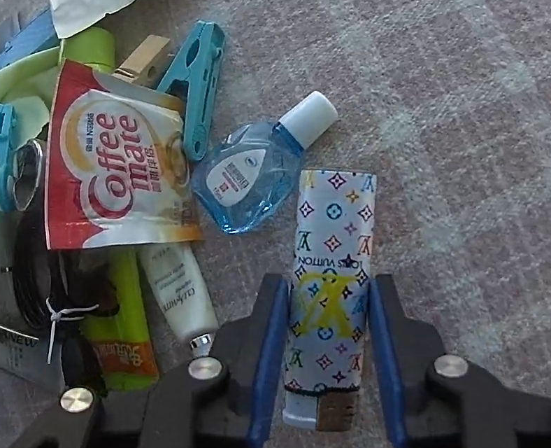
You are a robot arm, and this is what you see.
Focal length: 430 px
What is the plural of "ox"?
Oxen

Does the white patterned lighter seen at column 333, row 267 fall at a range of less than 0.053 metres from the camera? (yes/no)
no

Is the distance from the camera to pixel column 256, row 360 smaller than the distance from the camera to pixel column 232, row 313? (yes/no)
yes

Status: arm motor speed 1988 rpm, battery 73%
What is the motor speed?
1988 rpm

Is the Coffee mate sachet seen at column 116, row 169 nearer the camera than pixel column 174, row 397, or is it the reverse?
pixel column 174, row 397

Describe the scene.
A dark gripper reaches toward a white lighter with a colorful pattern, lying on a grayish woven fabric. To its left is a cluttered group of small items, including a red and cream sachet, a clear blue bottle, clothespins, a white tube and a coiled black cable.

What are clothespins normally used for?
They are used to hold laundry on a line while it dries.

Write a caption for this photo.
A robot gripper closes in on a patterned lighter beside a pile of everyday items.

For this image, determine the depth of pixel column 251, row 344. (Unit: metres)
0.090 metres

